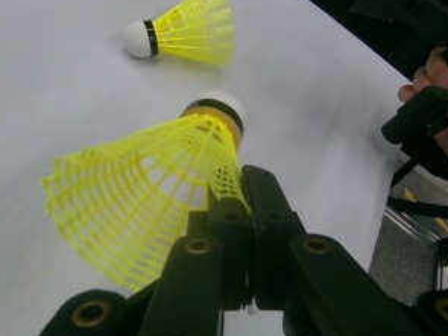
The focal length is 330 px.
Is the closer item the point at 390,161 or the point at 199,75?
the point at 199,75

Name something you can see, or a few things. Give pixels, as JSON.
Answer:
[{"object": "held shuttlecock", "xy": [151, 189]}]

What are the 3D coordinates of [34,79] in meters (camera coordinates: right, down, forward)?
(-0.128, -0.059, 0.215)

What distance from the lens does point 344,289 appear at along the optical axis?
0.06 metres

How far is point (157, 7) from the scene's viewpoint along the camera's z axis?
30.7 cm

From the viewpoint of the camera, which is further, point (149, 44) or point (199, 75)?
point (199, 75)

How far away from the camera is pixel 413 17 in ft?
0.81

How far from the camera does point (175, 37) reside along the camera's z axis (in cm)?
25.4

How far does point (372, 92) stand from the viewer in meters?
0.39

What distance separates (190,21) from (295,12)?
20.7 cm

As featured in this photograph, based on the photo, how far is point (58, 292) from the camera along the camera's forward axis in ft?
0.53

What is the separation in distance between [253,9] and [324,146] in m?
0.18

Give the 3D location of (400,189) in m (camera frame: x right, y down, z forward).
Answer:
(0.759, 0.093, 1.459)

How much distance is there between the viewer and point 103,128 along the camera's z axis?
0.22m

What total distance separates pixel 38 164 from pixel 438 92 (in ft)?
0.76

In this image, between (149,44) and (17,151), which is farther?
(149,44)

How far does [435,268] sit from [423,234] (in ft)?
0.45

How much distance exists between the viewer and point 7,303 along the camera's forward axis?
15.0cm
